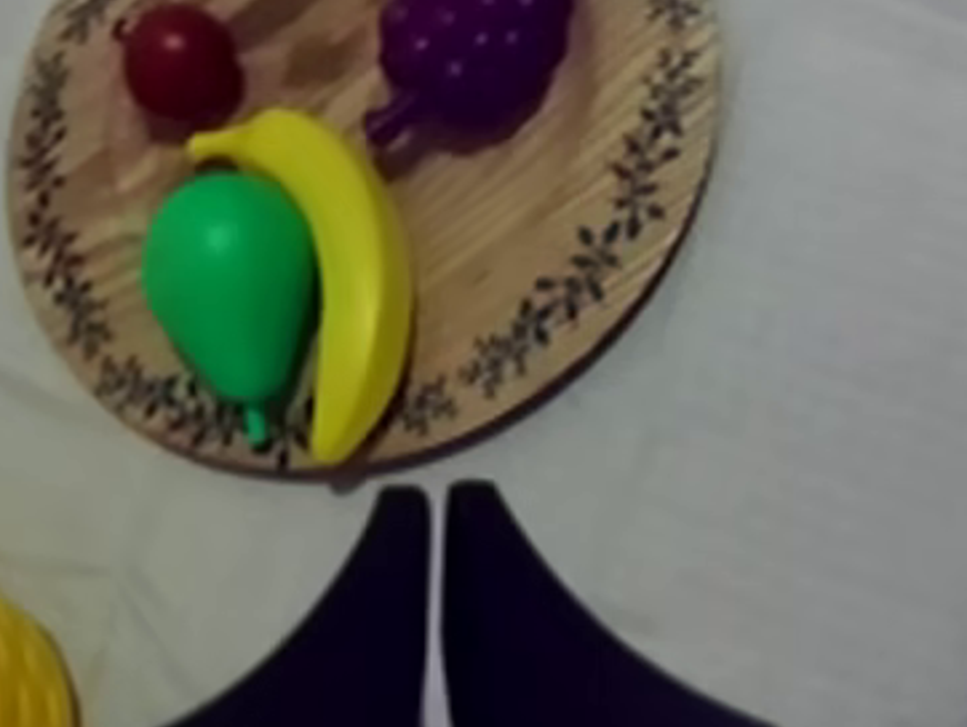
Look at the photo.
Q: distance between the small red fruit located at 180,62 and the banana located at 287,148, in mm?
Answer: About 66 millimetres, straight-line.
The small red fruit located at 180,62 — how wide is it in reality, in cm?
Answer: 4.9 centimetres wide.
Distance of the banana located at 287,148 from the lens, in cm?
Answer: Close to 39.6 centimetres.
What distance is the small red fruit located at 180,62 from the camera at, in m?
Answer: Depth: 0.416 metres.
